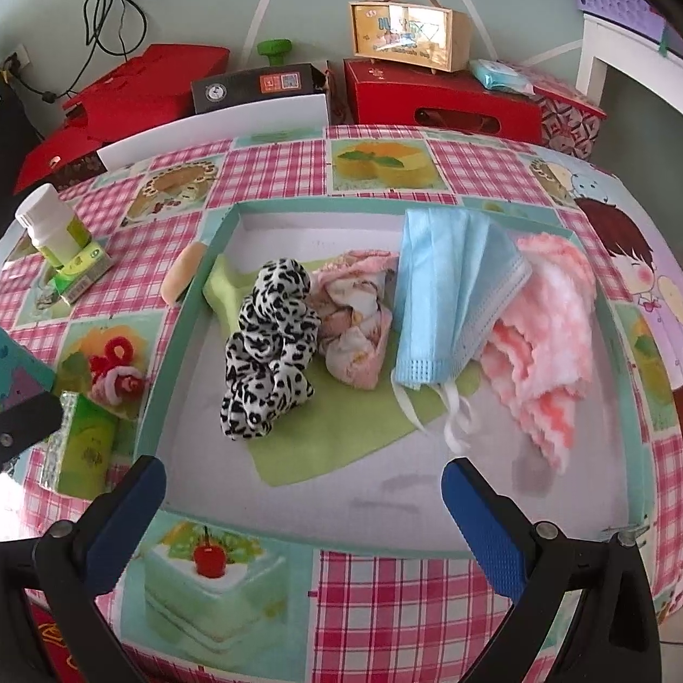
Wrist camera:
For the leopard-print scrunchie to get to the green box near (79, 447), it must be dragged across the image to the left.
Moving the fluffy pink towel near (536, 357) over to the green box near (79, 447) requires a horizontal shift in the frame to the left.
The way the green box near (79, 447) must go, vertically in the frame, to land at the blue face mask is up.
